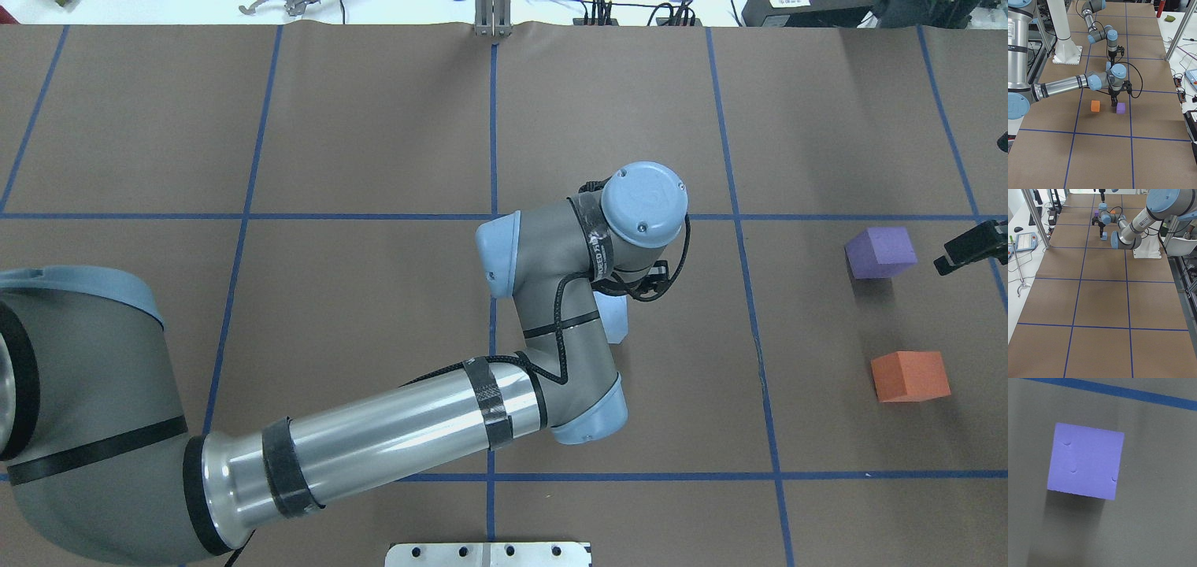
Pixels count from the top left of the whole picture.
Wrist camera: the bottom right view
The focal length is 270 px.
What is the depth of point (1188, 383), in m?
0.284
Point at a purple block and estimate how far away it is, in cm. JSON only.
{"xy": [1085, 461], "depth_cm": 23.8}
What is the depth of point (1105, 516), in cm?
30.1
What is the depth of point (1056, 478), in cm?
24.1
